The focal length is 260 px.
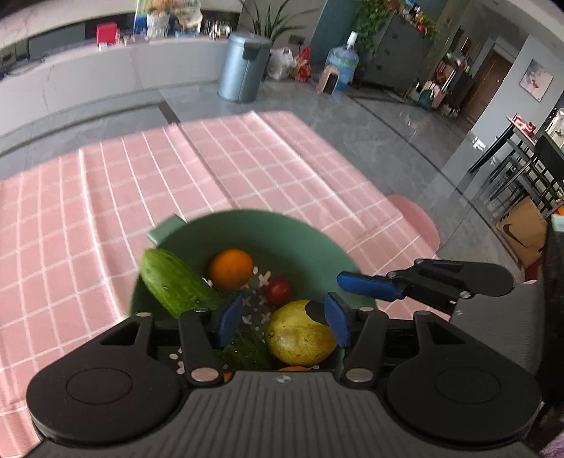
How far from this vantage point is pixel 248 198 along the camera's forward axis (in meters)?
0.357

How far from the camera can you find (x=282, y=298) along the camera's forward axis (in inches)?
10.22

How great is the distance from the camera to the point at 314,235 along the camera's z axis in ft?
0.811

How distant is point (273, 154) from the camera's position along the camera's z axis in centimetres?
43.6

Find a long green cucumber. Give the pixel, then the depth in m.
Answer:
[176,285], 0.164 m

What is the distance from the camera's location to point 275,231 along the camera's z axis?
0.254 metres

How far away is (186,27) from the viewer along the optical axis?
115.6 centimetres

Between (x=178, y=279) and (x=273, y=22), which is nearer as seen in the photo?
(x=178, y=279)

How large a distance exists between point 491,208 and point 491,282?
89.97 inches

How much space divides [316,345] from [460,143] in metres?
3.480

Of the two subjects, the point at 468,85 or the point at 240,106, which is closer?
the point at 240,106

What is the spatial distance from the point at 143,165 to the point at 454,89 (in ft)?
17.304

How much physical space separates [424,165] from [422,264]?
1.802 meters

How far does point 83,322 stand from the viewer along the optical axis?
0.192 metres

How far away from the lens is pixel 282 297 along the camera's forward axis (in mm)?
260

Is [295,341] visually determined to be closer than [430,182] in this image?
Yes

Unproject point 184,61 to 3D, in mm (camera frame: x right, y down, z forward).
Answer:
(-589, -1043, 1229)

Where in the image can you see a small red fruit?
(278,290)

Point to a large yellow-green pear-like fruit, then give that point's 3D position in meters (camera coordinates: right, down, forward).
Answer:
(300, 338), at (0.014, 0.082, 0.199)

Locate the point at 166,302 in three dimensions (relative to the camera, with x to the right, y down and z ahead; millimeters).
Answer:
(-79, 45, 161)
